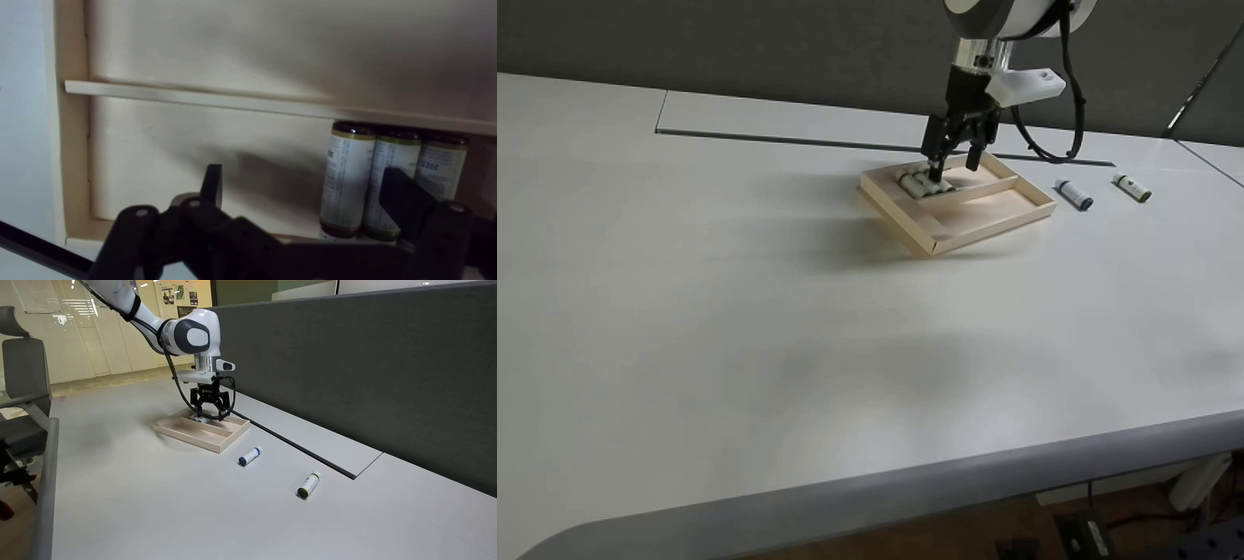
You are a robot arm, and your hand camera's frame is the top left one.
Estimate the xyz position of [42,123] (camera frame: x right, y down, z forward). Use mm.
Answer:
(-127, -10, 183)

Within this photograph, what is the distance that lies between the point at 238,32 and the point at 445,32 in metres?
0.12

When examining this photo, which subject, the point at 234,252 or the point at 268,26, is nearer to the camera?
the point at 234,252

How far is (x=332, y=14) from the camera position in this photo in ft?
0.55

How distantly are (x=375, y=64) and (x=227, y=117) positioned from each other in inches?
3.57

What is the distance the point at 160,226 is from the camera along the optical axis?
10.9 cm

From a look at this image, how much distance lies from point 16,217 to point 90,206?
0.174ft

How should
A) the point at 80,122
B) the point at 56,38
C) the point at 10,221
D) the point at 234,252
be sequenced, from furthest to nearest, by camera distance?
1. the point at 10,221
2. the point at 80,122
3. the point at 56,38
4. the point at 234,252

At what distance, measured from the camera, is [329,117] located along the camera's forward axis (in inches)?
6.60

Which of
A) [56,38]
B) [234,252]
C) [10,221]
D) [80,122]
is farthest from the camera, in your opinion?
[10,221]

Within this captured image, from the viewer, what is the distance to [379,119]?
0.16 m

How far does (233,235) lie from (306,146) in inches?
4.07

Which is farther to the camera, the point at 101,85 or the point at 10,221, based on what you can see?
the point at 10,221

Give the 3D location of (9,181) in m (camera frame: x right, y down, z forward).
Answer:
(-0.154, 0.027, 0.191)

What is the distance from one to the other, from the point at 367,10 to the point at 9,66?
20.9 cm

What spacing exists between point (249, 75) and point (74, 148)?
0.361ft

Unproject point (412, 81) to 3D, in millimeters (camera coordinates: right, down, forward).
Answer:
(95, -34, 172)

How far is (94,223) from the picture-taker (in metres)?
0.19

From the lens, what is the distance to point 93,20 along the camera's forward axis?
168mm

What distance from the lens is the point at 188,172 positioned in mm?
187

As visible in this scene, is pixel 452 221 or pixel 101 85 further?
pixel 101 85

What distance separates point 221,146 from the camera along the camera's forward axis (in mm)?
183

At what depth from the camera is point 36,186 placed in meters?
0.19
